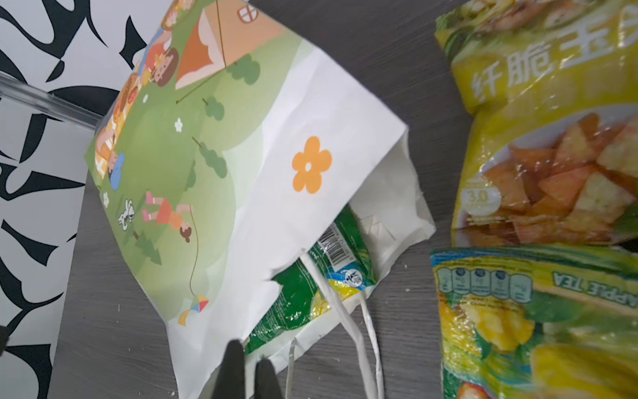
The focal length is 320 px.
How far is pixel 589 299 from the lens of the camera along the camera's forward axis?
0.536ft

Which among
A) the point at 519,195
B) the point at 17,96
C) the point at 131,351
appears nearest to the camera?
the point at 519,195

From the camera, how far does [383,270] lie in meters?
0.24

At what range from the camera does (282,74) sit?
0.17 meters

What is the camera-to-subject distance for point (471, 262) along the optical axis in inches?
7.12

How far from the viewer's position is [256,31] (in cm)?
18.4

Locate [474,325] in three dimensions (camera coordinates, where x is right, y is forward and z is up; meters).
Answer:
(0.074, 0.177, -0.058)

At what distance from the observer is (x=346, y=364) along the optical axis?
239mm

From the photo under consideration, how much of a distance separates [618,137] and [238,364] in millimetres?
176

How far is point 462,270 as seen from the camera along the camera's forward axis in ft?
0.60

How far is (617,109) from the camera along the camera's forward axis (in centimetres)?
15.6

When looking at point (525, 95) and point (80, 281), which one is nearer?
point (525, 95)

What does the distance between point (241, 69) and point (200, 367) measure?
7.54 inches

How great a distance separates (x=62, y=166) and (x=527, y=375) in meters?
0.84

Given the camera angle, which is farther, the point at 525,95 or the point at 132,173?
the point at 132,173

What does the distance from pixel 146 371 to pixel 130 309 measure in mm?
91

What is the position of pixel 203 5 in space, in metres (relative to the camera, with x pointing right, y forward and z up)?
(-0.087, 0.224, 0.135)
